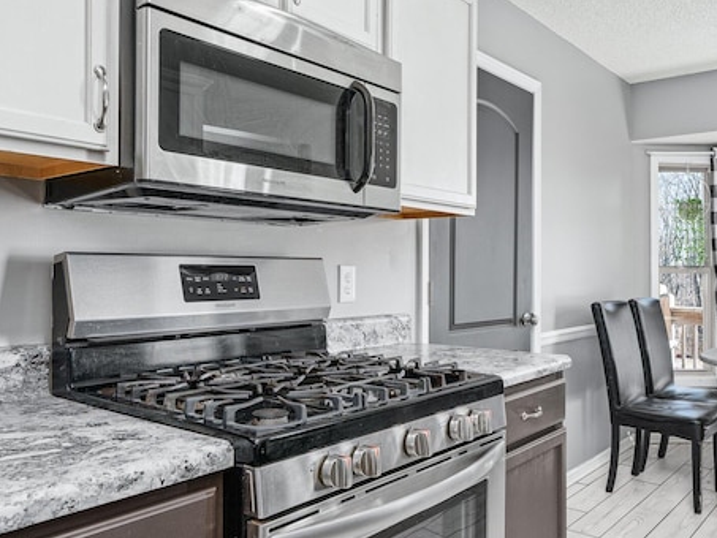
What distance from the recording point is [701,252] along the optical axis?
4.65m

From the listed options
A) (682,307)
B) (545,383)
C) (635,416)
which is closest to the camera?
(545,383)

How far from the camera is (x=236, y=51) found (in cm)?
139

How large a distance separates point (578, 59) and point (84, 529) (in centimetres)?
372

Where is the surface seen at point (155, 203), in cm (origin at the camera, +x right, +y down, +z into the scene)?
(-43, -14, 144)

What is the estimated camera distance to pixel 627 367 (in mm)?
3494

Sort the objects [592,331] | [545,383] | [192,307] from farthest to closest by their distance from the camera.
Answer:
[592,331] → [545,383] → [192,307]

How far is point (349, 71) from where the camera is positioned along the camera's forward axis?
5.38 ft

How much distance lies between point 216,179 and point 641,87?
13.2 feet

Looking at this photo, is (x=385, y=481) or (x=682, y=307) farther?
(x=682, y=307)

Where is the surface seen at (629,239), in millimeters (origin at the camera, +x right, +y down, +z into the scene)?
(1866, -202, 4537)

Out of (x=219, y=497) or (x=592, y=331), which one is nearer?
(x=219, y=497)

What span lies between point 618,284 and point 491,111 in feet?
6.34

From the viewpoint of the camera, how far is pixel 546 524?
77.5 inches

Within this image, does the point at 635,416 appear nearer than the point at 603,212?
Yes

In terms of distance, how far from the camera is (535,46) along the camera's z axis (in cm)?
337

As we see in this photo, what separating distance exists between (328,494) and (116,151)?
2.38 ft

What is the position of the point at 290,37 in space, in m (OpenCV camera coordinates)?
(-0.15, -0.52, 1.49)

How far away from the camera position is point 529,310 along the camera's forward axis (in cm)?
323

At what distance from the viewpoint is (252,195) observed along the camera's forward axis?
1.42 metres

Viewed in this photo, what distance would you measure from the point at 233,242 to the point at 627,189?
3461 millimetres

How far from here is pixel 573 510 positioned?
10.5 ft

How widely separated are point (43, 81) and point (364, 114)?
745 mm
